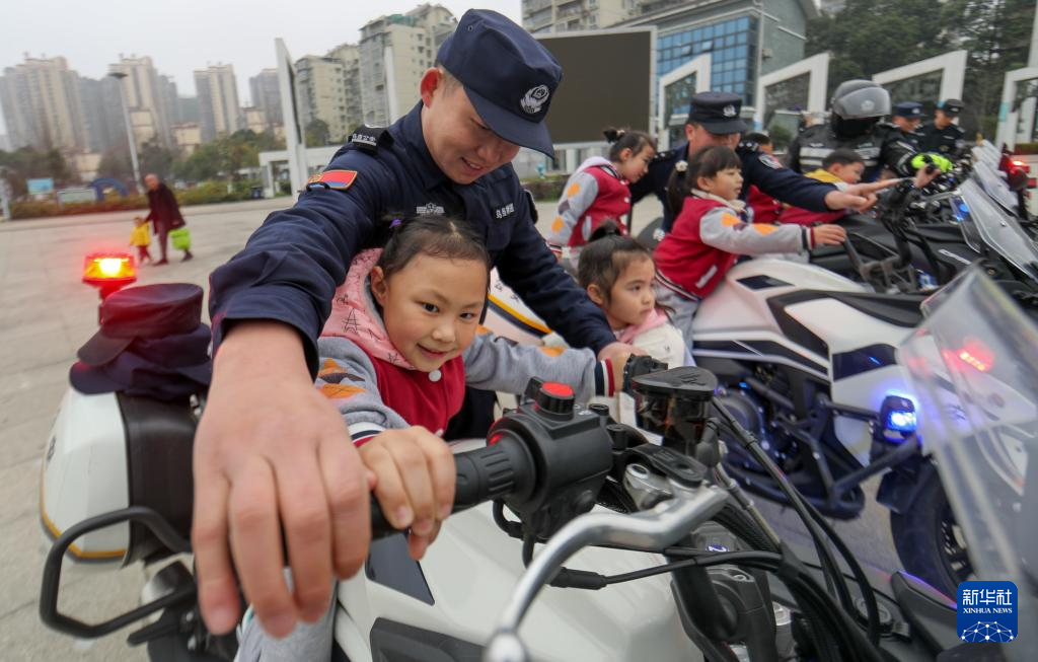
the black motorcycle helmet located at (858,107), width
(in centimetres)
Answer: approx. 24.7 cm
camera to the black motorcycle helmet located at (858,107) distance pls
(in centimetres)
Answer: approx. 286.6 cm
depth of the motorcycle side case located at (87,474)
(in centimetres)
Answer: approx. 106.7 cm
